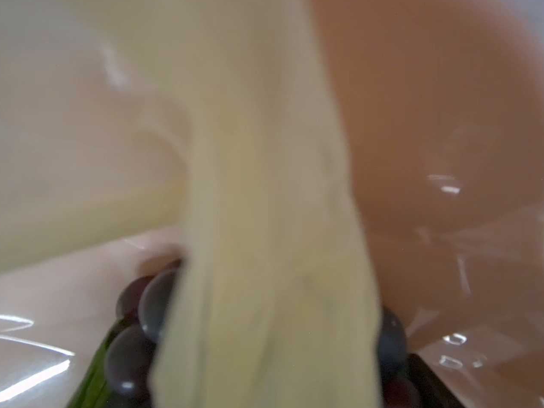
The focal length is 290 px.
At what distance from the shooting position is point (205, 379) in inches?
2.81

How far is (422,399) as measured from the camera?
7.0 cm

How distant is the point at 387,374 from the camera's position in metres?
0.07

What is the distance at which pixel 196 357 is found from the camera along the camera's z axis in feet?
0.24

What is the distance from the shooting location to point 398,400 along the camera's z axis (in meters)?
0.07

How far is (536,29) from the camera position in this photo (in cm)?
7.0

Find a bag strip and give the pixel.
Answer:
(253, 200)
